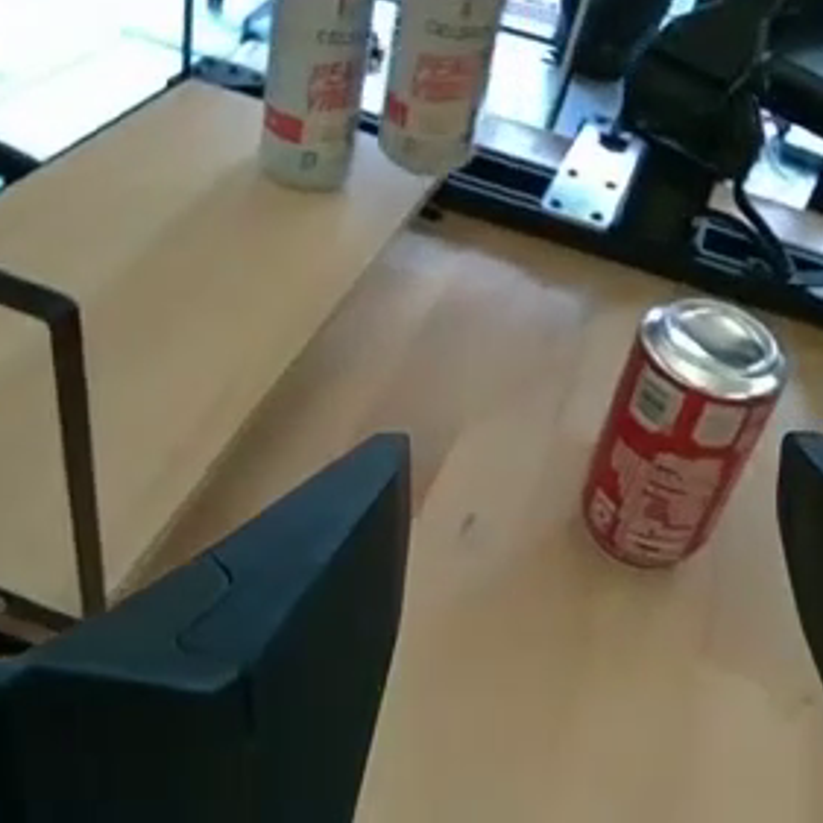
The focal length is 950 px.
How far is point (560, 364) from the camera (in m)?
0.565
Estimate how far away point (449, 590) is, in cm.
41.8
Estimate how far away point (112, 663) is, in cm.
5.7
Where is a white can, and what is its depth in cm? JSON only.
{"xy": [446, 19], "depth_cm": 49.4}
